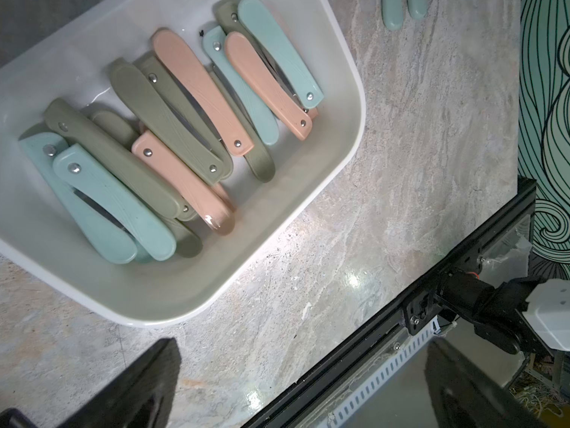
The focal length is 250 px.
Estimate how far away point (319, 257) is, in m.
0.312
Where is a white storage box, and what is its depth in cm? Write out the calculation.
Position in the image: (3, 202)
Endpoints: (5, 254), (339, 29)
Apparent size = √((339 − 5)² + (254 − 29)²) = 403 px
Actual size ≈ 24.5 cm
Depth = focal length × actual size / apparent size = 250 × 24.5 / 403 = 15.2 cm
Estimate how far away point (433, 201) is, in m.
0.394
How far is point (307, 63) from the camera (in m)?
0.234
